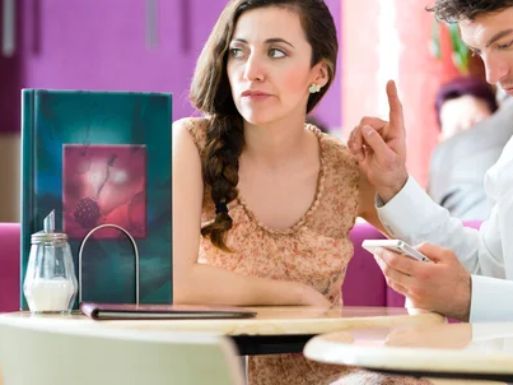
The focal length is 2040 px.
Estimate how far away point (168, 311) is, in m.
2.498
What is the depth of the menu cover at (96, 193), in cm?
268.9
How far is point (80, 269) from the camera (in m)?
2.683
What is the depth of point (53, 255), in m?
2.605
